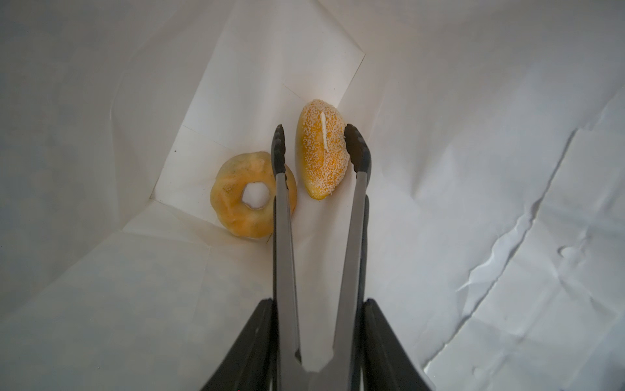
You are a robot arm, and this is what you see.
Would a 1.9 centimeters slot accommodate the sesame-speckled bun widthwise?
no
